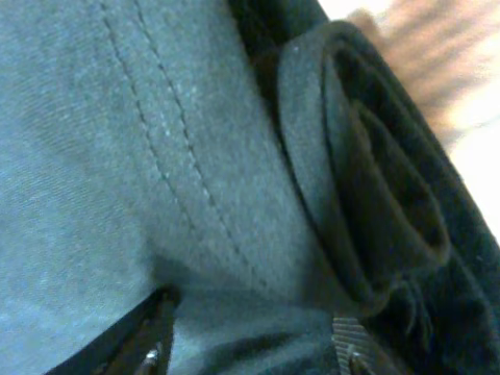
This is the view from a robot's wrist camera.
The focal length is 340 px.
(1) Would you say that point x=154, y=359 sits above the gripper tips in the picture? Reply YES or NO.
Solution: NO
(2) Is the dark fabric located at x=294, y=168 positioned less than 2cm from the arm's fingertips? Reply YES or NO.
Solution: NO
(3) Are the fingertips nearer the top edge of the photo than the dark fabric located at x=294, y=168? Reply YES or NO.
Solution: NO
